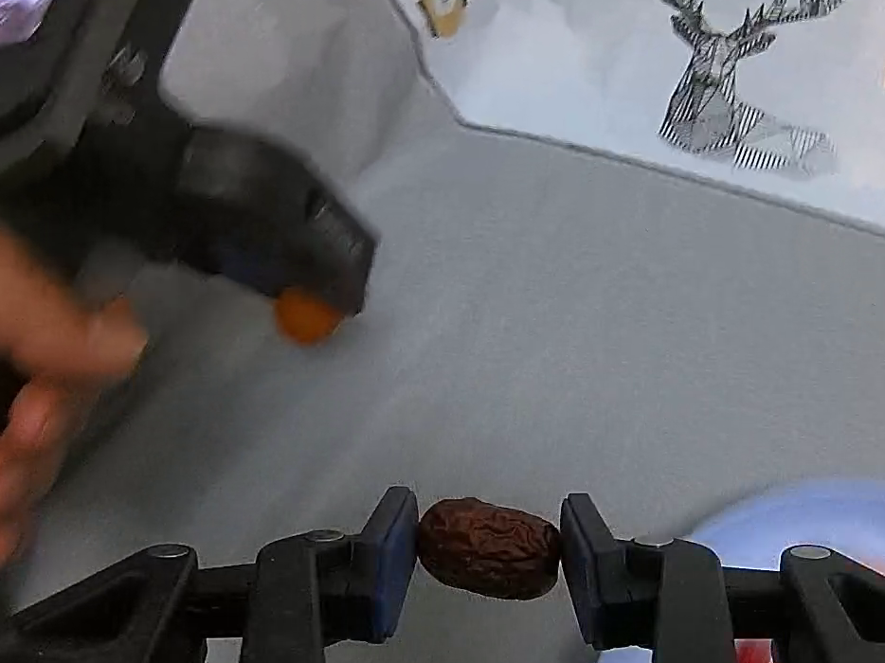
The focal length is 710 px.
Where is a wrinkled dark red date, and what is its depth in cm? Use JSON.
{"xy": [478, 546], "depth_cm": 13.4}
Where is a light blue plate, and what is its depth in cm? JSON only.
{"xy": [883, 526], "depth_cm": 25.2}
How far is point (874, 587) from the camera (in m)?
0.078
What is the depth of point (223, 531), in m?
0.299
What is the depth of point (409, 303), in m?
0.385
